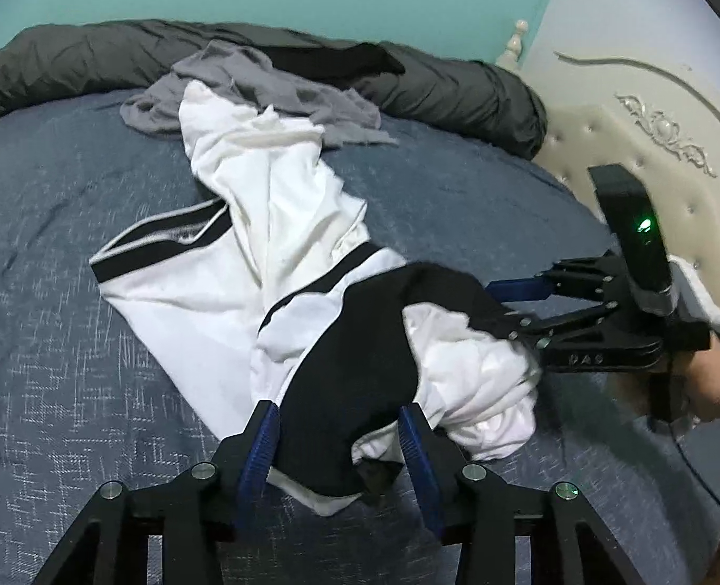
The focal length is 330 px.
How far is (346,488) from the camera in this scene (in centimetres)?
12.4

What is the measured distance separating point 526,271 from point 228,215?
357mm

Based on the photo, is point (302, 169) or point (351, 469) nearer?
point (351, 469)

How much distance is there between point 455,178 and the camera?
0.578 metres

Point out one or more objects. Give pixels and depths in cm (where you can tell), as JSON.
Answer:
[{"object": "dark grey duvet", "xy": [441, 95], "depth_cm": 76.8}, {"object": "blue-grey speckled bedspread", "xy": [20, 343]}, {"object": "grey crumpled shirt", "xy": [253, 95], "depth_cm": 46.3}]

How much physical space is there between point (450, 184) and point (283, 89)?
1.117 ft

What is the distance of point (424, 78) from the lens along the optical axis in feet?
2.466

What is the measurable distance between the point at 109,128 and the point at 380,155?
44.8 centimetres

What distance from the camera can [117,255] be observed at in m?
0.163

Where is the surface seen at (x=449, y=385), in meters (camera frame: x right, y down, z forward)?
(0.044, 0.045, 0.150)

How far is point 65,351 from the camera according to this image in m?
0.127

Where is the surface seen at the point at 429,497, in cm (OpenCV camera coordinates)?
(2.0, 5.4, 7.3)

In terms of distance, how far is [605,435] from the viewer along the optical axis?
226 mm

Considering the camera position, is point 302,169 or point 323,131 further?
point 323,131

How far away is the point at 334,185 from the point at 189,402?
23.6 cm

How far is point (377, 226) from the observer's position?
33.4cm

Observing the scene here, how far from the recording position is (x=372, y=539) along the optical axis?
5.06 inches

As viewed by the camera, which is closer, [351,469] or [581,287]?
[351,469]
